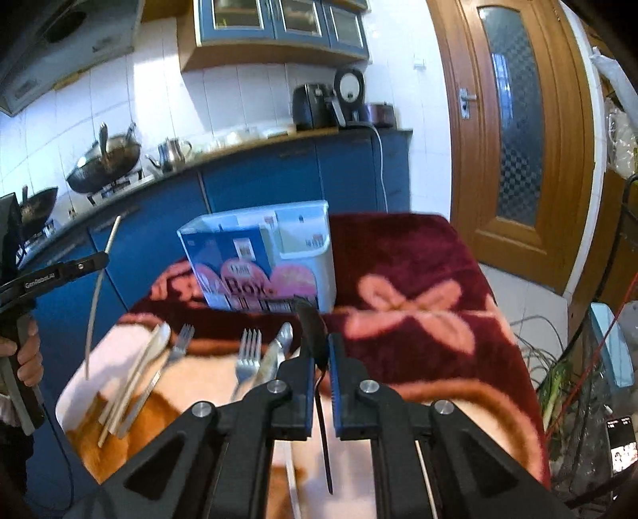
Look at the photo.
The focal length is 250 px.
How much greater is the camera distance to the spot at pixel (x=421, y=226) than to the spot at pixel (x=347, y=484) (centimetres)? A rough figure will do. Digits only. 32
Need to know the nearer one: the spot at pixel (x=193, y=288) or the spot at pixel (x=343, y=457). spot at pixel (x=343, y=457)
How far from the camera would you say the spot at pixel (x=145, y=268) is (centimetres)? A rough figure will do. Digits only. 60
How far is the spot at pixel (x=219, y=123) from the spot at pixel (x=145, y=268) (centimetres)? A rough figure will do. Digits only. 86
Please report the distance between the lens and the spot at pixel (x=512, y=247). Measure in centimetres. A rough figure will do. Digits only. 106
